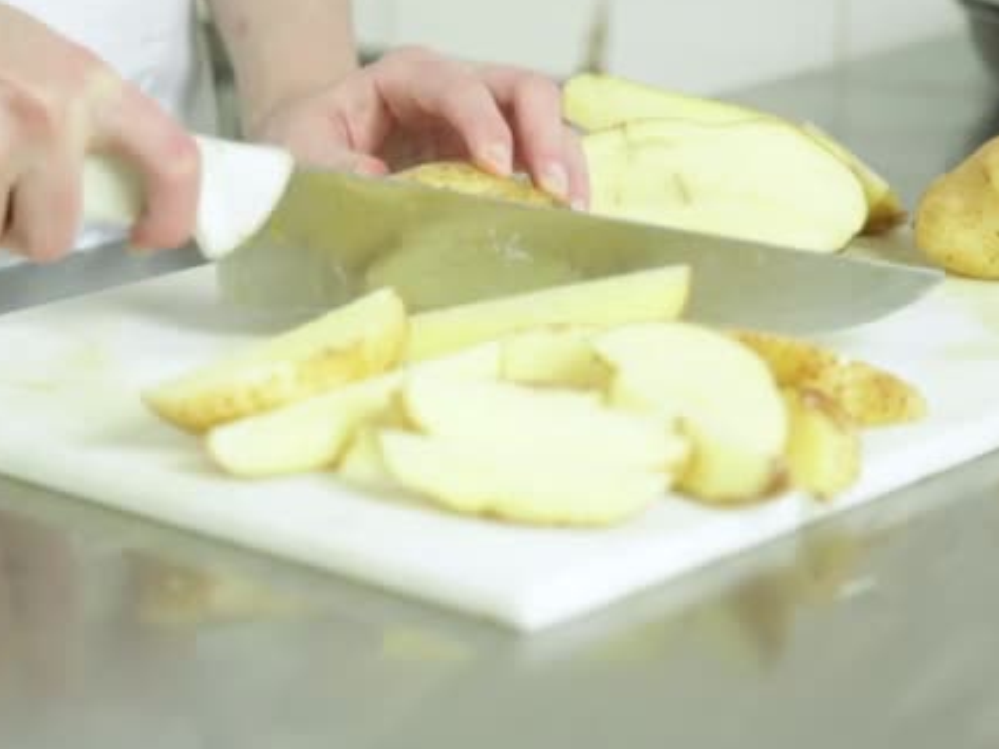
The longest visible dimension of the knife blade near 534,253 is 229mm.
